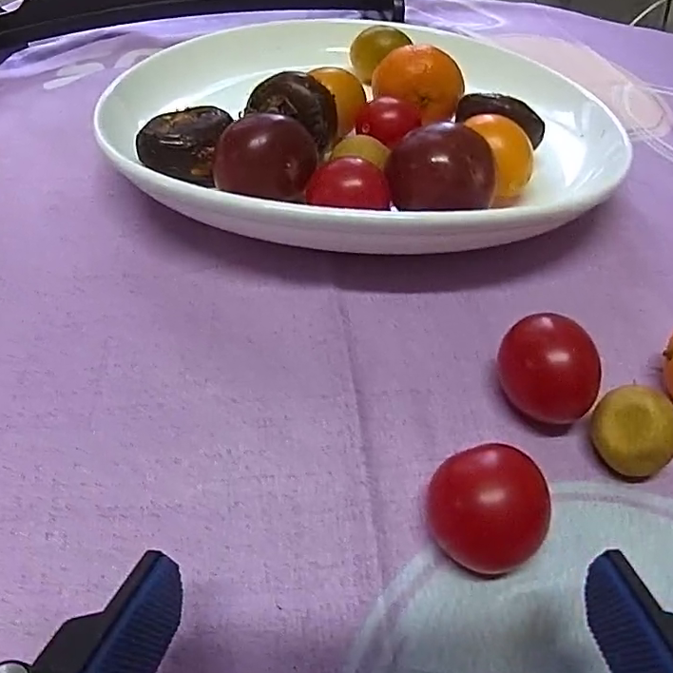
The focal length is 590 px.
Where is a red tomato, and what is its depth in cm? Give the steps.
Position in the image: (488, 494)
Edge pixels: (461, 451), (518, 566)
Span in pixels = √((518 − 461)² + (566 − 451)²) = 128 px
True span ≈ 3.0 cm
Depth = focal length × true span / span in pixels = 590 × 3.0 / 128 = 13.8 cm
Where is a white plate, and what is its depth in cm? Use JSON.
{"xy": [583, 155], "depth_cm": 26.1}
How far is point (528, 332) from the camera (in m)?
0.160
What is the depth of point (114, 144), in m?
0.201
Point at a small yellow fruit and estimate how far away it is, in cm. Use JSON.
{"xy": [636, 426], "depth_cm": 15.1}
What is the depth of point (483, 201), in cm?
19.8
